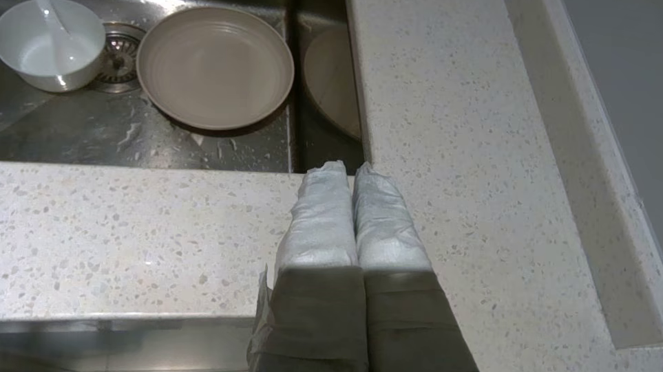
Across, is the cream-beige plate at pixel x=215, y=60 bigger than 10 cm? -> Yes
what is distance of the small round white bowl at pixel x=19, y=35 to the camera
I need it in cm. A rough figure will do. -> 53 cm
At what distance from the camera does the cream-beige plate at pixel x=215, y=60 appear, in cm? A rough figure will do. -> 60 cm
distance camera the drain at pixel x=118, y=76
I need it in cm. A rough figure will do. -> 57 cm
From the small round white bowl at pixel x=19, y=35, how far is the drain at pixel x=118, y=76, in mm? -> 116 mm
